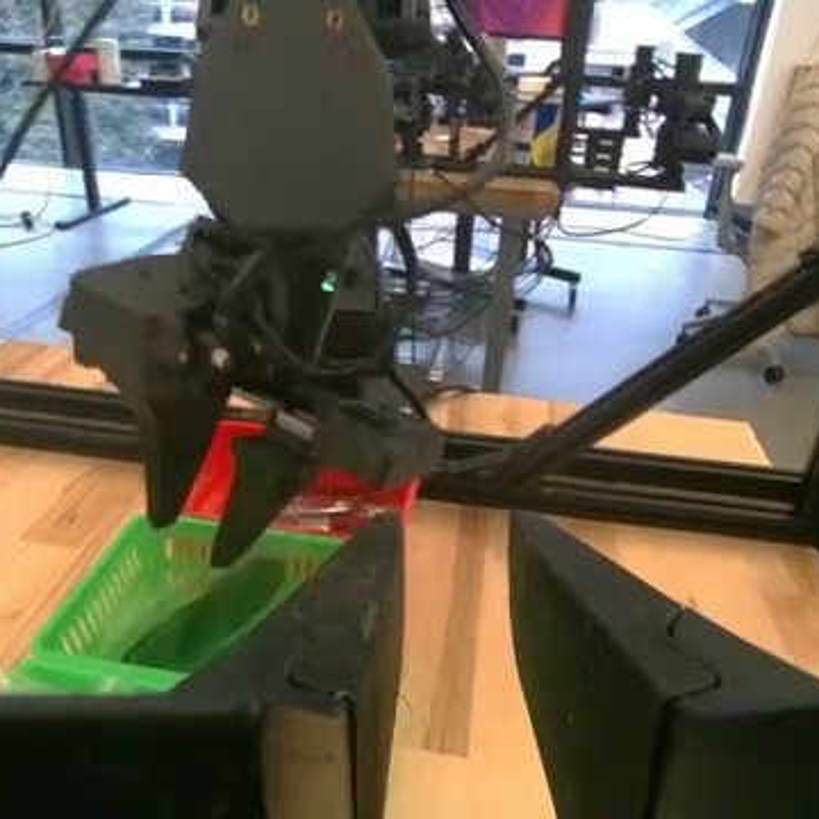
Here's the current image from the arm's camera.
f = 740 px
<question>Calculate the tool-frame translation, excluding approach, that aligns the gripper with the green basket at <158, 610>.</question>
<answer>Left by 15.1 cm, down by 19.6 cm</answer>
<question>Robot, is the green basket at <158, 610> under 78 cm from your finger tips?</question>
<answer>Yep</answer>
